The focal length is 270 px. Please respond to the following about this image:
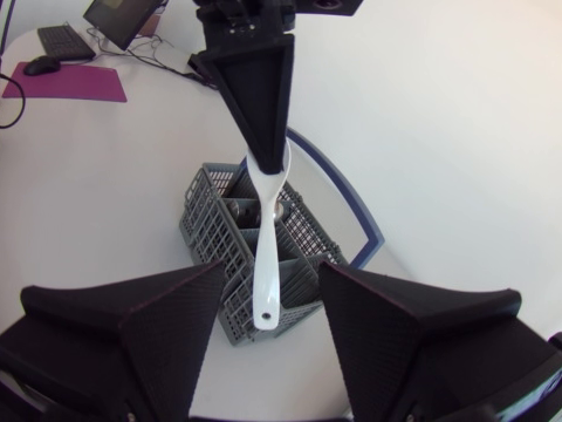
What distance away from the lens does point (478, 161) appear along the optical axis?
22.47 inches

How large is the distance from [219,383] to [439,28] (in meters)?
0.972

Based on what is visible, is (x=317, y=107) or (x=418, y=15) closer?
(x=418, y=15)

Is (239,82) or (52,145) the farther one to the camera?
(52,145)

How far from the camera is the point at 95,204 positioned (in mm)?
322

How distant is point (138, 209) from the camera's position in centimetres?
36.9

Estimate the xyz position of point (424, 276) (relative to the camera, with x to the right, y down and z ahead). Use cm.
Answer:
(42.9, 19.9, 70.0)

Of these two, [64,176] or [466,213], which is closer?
[64,176]

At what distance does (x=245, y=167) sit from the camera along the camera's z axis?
38.0cm

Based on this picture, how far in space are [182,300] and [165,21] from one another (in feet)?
7.382

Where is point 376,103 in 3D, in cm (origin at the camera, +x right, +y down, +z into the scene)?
(29.7, -32.8, 73.9)

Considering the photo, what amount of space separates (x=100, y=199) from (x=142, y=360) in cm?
37.2

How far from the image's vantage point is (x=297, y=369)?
32.0 centimetres

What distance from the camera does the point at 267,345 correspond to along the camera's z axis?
327 millimetres

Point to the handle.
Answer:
[266, 264]

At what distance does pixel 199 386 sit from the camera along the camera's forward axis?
0.239 m

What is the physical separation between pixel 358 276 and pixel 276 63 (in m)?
0.102

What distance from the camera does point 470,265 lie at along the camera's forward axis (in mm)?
608
